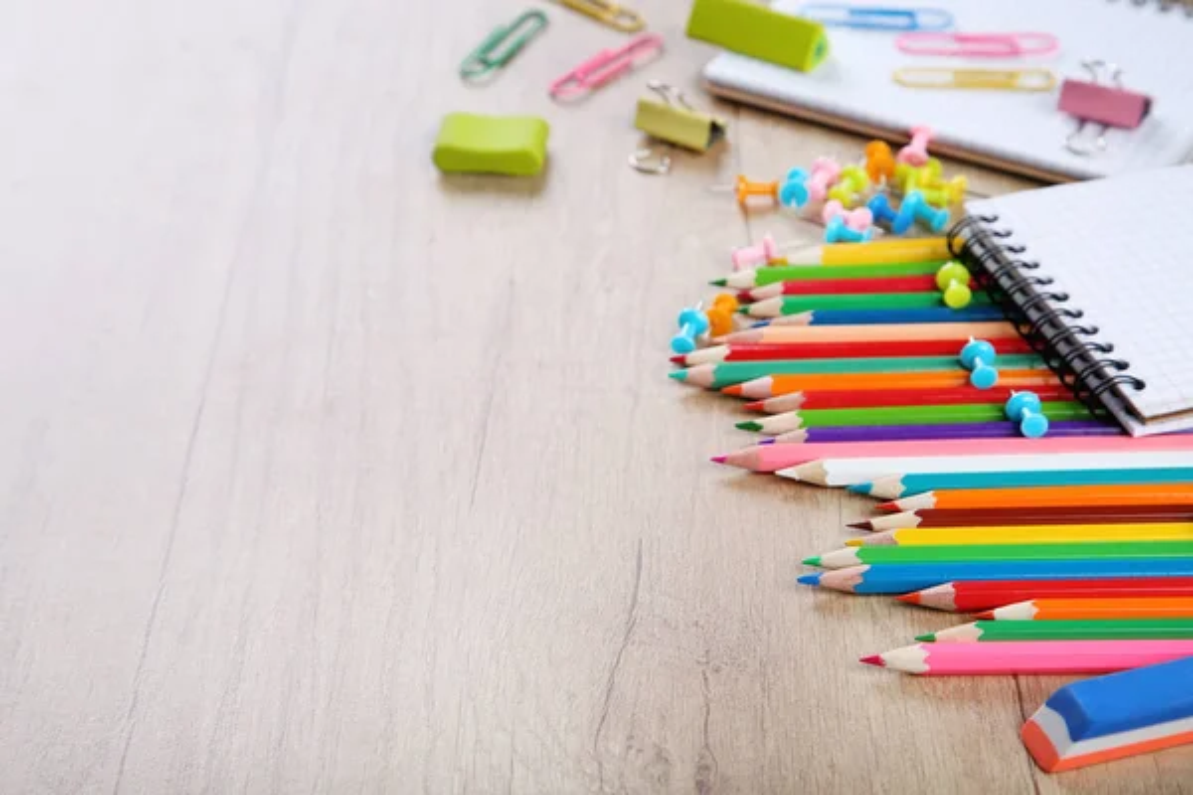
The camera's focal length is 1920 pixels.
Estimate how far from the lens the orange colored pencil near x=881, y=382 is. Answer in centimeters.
Roughly 55.3 centimeters.
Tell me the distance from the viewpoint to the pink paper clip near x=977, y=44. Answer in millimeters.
658 millimeters from the camera.
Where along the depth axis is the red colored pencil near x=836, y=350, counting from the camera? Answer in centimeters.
About 56.2 centimeters from the camera.
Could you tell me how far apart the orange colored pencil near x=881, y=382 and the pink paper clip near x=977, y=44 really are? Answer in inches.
It's about 6.5 inches.
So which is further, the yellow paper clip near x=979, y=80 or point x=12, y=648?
The more distant is the yellow paper clip near x=979, y=80.
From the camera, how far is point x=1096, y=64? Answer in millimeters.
The camera is 650 millimeters from point x=1096, y=64.
